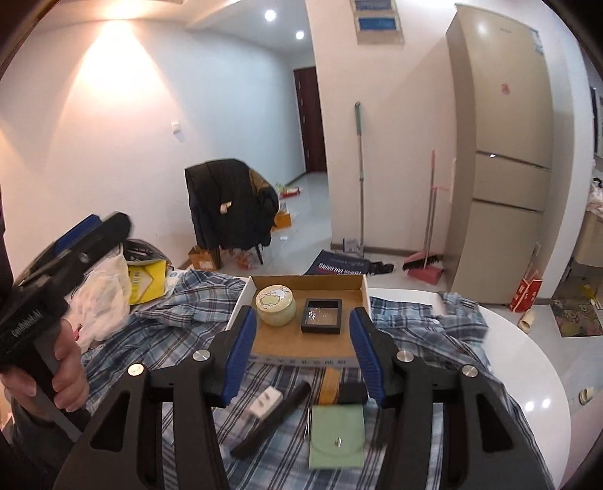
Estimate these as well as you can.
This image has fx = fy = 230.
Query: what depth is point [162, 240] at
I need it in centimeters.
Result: 175.0 cm, roughly.
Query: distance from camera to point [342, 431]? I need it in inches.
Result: 9.1 in or so.
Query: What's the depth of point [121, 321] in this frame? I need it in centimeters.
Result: I'd say 35.2 cm.
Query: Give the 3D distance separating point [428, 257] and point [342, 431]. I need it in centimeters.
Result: About 155.6 cm, straight-line.
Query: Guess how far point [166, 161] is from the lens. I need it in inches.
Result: Point [166, 161] sits about 65.1 in away.
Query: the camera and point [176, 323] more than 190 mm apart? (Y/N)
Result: Y
